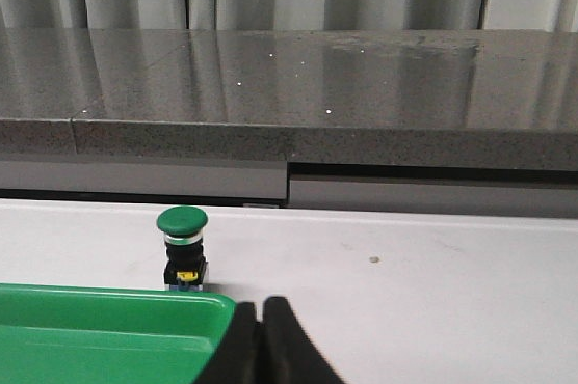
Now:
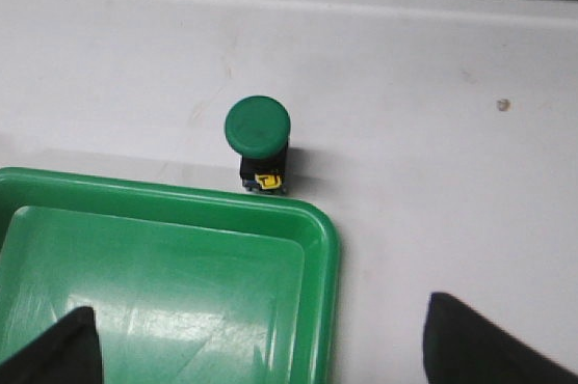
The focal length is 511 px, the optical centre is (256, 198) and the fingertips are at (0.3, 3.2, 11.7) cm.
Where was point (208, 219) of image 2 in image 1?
[127, 319]
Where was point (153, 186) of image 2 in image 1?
[76, 288]
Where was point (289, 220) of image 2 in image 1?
[200, 312]
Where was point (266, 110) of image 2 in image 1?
[190, 212]
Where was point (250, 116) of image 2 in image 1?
[176, 212]
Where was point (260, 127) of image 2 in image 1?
[184, 217]
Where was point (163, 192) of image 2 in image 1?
[84, 292]
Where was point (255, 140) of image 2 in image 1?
[178, 222]
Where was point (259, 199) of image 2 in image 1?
[175, 293]
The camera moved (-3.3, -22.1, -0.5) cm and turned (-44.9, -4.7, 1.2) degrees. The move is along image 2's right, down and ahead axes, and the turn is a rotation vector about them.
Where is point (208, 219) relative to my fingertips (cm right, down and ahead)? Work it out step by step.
In image 1: (127, 319)
Lens distortion: small
Without the rotation = (127, 319) rotated by (44.9, 4.7, -1.2) degrees = (156, -112)
Disparity in y = -112 - 219 = -331 px
Pixels from centre = -112 - 198 = -310 px
Depth = (focal length · move down - pixels from centre · move ahead) / disparity = (511 · (-22.1) - (-310) · (-0.5)) / (-331) = (-11293.1 - 155) / (-331) = -11448.1 / (-331) = 34.6 cm
Right of the camera = (x - centre x) · depth / focal length = (208 - 256) · 34.6 / 511 = -3.3 cm
Down from the camera = (y - centre y) · depth / focal length = (219 - 198) · 34.6 / 511 = 1.4 cm
From the fingertips = (right, down, depth) - fingertips = (-3.3, 1.4, 34.6) - (0.3, 3.2, 11.7) = (-3.6, -1.8, 22.9) cm
Between the fingers? no
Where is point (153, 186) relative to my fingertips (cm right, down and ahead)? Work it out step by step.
In image 1: (76, 288)
Lens distortion: small
Without the rotation = (76, 288) rotated by (44.9, 4.7, -1.2) degrees = (91, -150)
Disparity in y = -150 - 186 = -336 px
Pixels from centre = -150 - 198 = -348 px
Depth = (focal length · move down - pixels from centre · move ahead) / disparity = (511 · (-22.1) - (-348) · (-0.5)) / (-336) = (-11293.1 - 174) / (-336) = -11467.1 / (-336) = 34.1 cm
Right of the camera = (x - centre x) · depth / focal length = (153 - 256) · 34.1 / 511 = -6.9 cm
Down from the camera = (y - centre y) · depth / focal length = (186 - 198) · 34.1 / 511 = -0.8 cm
From the fingertips = (right, down, depth) - fingertips = (-6.9, -0.8, 34.1) - (0.3, 3.2, 11.7) = (-7.2, -4.0, 22.4) cm
Between the fingers? no
